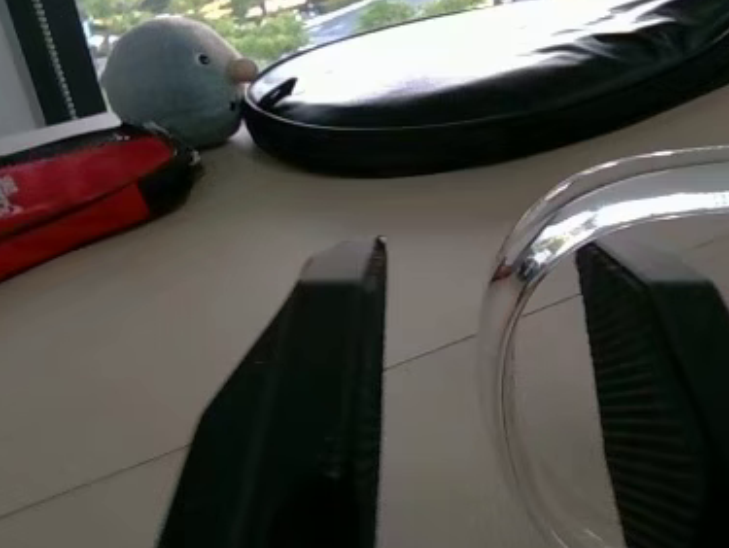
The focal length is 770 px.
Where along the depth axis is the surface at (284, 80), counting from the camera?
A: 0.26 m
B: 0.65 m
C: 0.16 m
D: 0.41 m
D: 0.41 m
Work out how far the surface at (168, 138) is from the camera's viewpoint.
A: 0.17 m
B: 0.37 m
B: 0.37 m
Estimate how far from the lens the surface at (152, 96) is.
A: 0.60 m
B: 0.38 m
B: 0.38 m
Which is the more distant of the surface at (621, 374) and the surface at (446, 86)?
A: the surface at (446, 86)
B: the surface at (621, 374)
A: the surface at (446, 86)
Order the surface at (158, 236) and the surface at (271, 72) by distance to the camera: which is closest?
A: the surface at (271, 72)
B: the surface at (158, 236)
B: the surface at (158, 236)
